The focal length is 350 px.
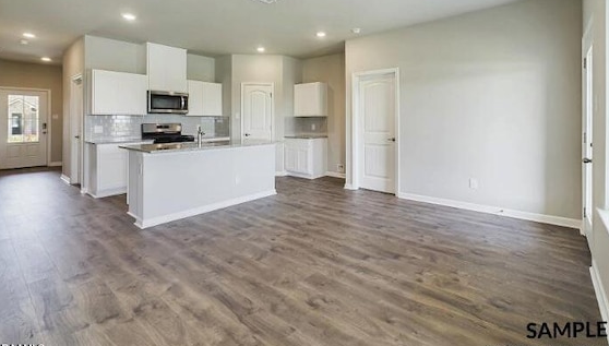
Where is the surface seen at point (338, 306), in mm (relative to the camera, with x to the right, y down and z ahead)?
(226, 867, 2268)

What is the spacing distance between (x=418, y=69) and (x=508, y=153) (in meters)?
1.76

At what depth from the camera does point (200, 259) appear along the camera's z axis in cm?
307

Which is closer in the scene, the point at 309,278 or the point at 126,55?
the point at 309,278

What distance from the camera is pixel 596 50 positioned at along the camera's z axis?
2.56 m

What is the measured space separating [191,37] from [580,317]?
20.6 feet

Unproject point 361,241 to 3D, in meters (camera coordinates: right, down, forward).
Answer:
(0.58, 0.69, 3.47)

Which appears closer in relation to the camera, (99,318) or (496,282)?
(99,318)

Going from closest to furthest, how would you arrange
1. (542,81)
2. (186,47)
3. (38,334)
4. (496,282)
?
1. (38,334)
2. (496,282)
3. (542,81)
4. (186,47)

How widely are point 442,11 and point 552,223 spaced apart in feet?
9.77

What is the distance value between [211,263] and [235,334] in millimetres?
1082

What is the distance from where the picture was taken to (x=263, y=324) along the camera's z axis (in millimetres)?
2074

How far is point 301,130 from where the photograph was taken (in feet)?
27.0

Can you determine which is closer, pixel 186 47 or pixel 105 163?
pixel 105 163

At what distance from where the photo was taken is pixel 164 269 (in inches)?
113

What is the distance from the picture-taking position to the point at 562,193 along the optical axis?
13.0 feet

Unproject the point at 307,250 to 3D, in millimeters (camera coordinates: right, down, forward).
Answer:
(28, 724, 3252)

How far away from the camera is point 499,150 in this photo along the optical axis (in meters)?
4.42

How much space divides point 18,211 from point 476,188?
619 cm

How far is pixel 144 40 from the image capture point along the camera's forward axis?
618 centimetres

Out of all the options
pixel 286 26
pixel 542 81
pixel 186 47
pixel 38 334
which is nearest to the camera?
pixel 38 334

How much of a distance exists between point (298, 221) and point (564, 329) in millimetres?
2771

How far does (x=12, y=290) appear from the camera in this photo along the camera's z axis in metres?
2.50
